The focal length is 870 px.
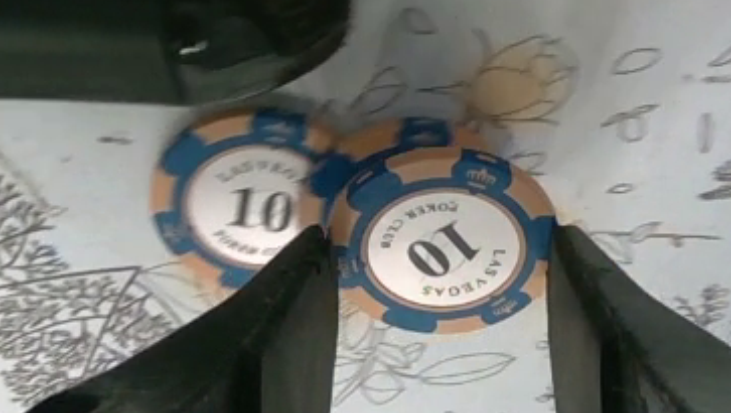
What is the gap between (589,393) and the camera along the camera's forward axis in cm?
9.7

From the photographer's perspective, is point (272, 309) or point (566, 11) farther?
point (566, 11)

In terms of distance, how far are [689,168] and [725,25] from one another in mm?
30

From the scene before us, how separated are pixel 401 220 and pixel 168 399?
73mm

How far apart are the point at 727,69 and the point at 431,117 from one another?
54mm

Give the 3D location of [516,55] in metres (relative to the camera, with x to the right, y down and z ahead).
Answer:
(0.026, -0.026, 0.148)

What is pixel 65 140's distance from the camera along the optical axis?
157 mm

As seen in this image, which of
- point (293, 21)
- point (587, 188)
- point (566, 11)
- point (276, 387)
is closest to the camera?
point (276, 387)

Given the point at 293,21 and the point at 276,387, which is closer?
the point at 276,387

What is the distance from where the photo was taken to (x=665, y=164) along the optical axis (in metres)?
0.162

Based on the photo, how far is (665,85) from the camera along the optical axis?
0.152m

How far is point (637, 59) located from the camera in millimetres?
149

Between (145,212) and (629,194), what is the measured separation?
0.092 meters

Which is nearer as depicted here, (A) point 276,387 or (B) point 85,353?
(A) point 276,387

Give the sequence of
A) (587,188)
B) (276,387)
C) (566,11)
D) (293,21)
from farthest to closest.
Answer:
(587,188), (566,11), (293,21), (276,387)

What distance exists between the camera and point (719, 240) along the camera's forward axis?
0.173 meters

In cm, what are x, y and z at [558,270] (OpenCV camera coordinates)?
(2.8, 0.9, 12.2)

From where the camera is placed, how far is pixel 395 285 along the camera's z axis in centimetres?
15.5

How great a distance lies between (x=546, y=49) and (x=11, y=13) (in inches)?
3.30

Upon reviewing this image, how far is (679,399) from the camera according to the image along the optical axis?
74mm

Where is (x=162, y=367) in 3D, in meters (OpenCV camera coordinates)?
(-0.020, 0.016, 0.091)

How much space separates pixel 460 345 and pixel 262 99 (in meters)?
0.071

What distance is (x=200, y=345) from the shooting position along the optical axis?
9.6cm
